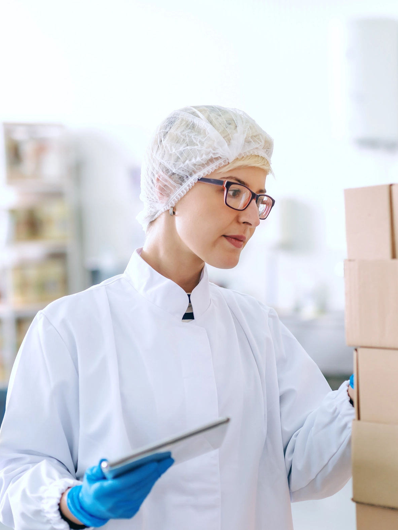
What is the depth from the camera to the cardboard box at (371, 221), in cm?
122.0
